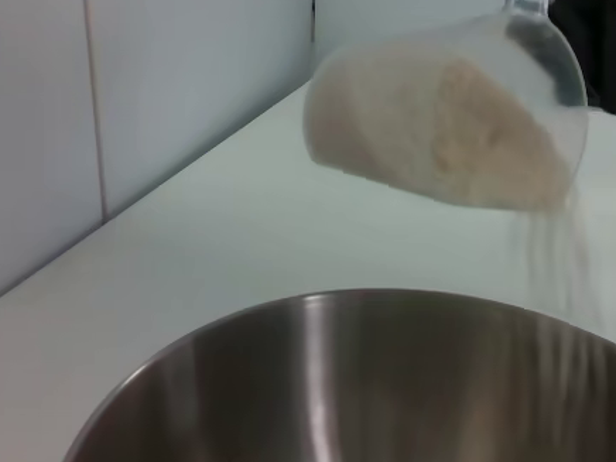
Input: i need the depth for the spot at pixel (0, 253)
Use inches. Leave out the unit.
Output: 20.0
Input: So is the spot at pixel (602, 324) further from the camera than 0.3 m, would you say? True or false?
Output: true
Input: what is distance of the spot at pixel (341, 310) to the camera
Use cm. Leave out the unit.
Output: 36.4
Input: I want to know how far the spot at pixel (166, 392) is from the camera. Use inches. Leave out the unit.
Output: 12.5
